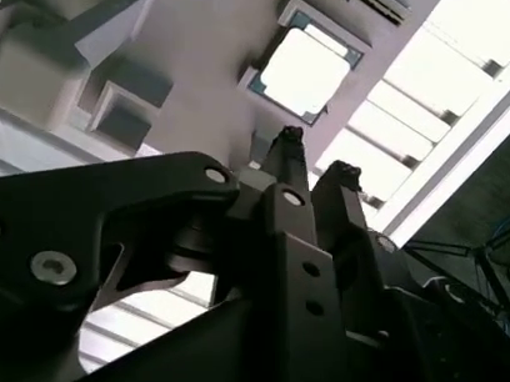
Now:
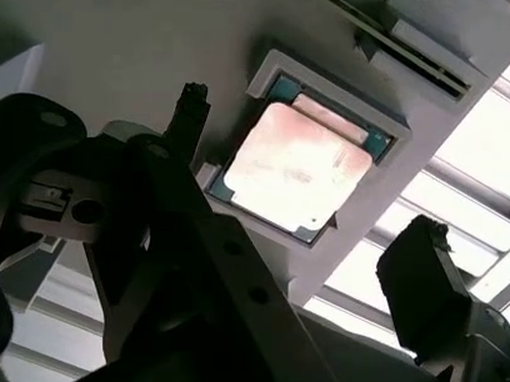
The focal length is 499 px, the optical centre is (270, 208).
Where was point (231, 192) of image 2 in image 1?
[264, 87]
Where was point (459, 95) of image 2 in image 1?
[398, 24]
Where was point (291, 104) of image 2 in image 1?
[303, 30]
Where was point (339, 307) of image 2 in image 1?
hidden
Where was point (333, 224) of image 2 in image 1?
[325, 110]
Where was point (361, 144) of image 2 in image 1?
[343, 56]
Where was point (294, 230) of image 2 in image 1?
[302, 115]
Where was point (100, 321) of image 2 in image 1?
hidden
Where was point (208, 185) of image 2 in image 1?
[250, 82]
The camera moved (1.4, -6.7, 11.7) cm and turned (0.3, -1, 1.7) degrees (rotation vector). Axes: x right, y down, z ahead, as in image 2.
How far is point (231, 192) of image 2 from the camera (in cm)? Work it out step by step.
Same point in image 1: (264, 87)
Lens distortion: small
Without the rotation = (264, 87) rotated by (-0.3, 1, -1.7) degrees = (269, 90)
Disparity in y = 90 − 192 = -102 px
Pixels from centre = 90 − 208 = -118 px
Depth = (focal length × move down − pixels from centre × move ahead) / disparity = (499 × (-6.7) − (-118) × 11.7) / (-102) = (-3343.3 − (-1380.6)) / (-102) = -1962.7 / (-102) = 19.2 cm
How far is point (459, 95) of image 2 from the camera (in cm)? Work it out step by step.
Same point in image 1: (398, 24)
Lens distortion: small
Without the rotation = (398, 24) rotated by (-0.3, 1, -1.7) degrees = (402, 22)
Disparity in y = 22 − 95 = -73 px
Pixels from centre = 22 − 208 = -186 px
Depth = (focal length × move down − pixels from centre × move ahead) / disparity = (499 × (-6.7) − (-186) × 11.7) / (-73) = (-3343.3 − (-2176.2)) / (-73) = -1167.1 / (-73) = 16.0 cm
